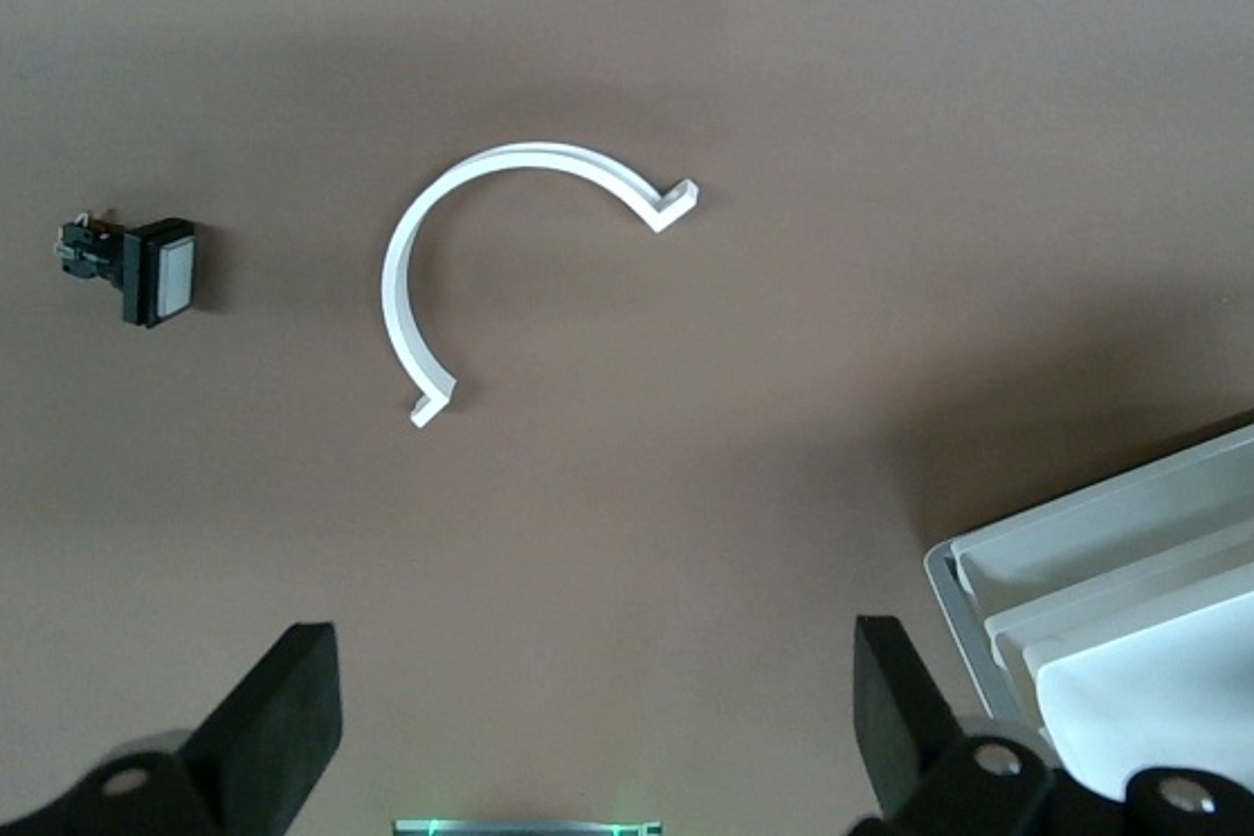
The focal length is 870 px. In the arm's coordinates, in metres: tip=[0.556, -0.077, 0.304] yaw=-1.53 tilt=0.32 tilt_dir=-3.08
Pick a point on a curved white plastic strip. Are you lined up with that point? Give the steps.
Curved white plastic strip: pixel (587, 162)
Going straight down, the gripper lands at: (629, 201)
Gap right in the picture ≈ -0.020 m
Gap up in the picture ≈ 0.018 m
Picture right, in the arm's axes = (cos(yaw), sin(yaw)) = (cos(-1.53), sin(-1.53)) = (0.041, -0.999)
Picture up, in the arm's axes = (-sin(yaw), cos(yaw)) = (0.999, 0.041)
Move = gap right × picture right + gap up × picture up = -0.020 × (0.041, -0.999) + 0.018 × (0.999, 0.041) = (0.017, 0.021) m
Goal = tip + move = (0.556, -0.077) + (0.017, 0.021) = (0.573, -0.056) m
Length of the move = √(0.017² + 0.021²) = 0.027 m
Lined up (within 0.02 m)? 0.027 ≥ 0.02, so no
